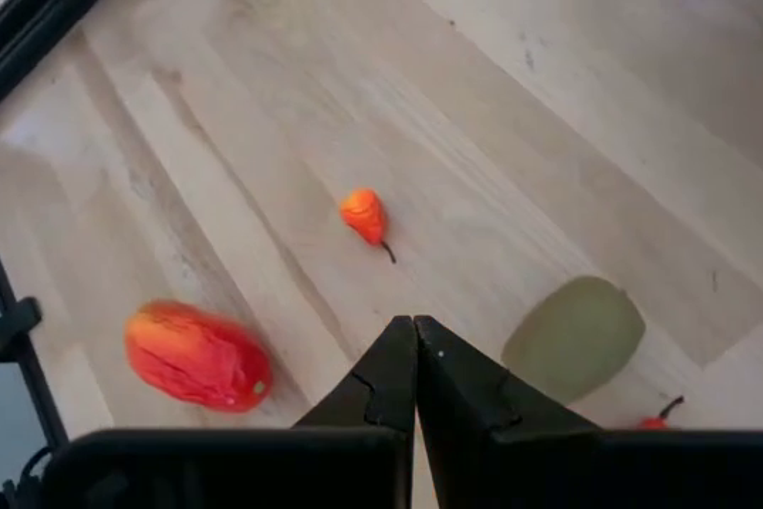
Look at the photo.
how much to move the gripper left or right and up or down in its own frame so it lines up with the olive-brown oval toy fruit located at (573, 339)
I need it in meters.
Right 0.090 meters / down 0.060 meters.
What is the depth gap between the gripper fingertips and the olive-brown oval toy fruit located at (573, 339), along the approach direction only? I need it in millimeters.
Around 102 millimeters.
